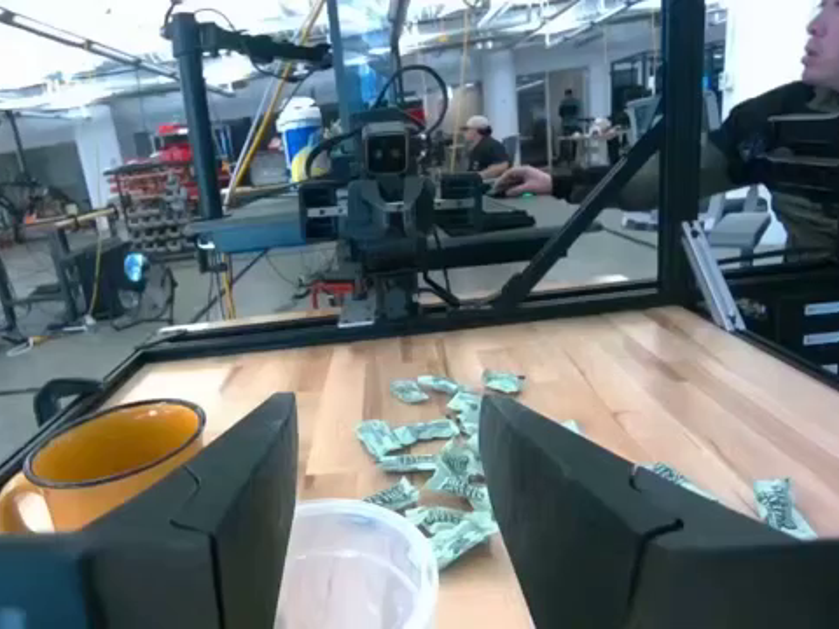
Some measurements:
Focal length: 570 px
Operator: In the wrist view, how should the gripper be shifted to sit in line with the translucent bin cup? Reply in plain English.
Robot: The offset is 0.1 cm to the left and 14.4 cm down.
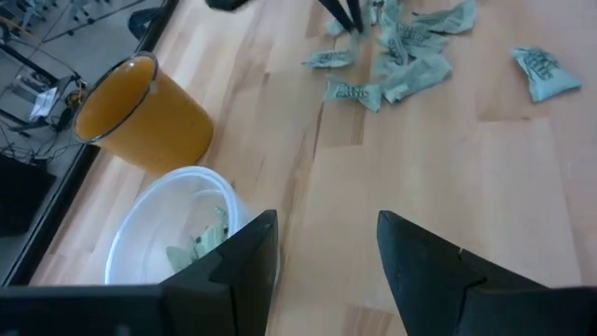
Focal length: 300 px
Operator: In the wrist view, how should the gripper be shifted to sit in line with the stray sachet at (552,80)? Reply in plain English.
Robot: The offset is 16.4 cm to the right and 4.3 cm up.
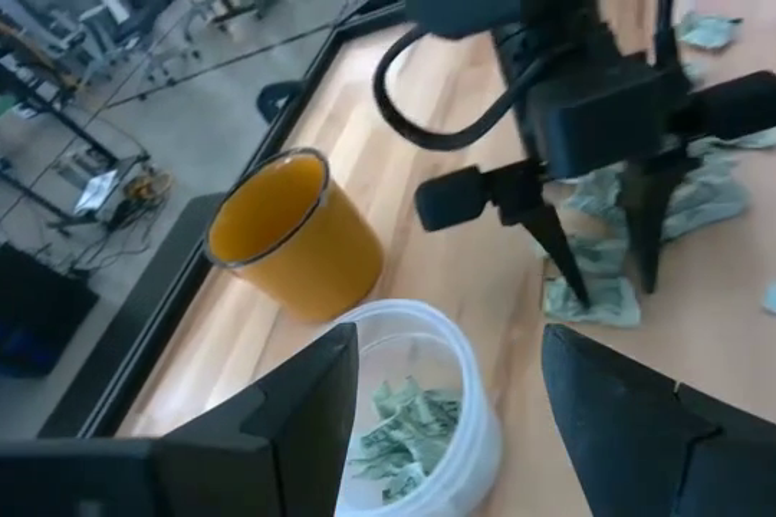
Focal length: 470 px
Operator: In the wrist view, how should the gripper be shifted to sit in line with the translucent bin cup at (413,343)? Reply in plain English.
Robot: The offset is 0.9 cm to the left and 7.2 cm down.
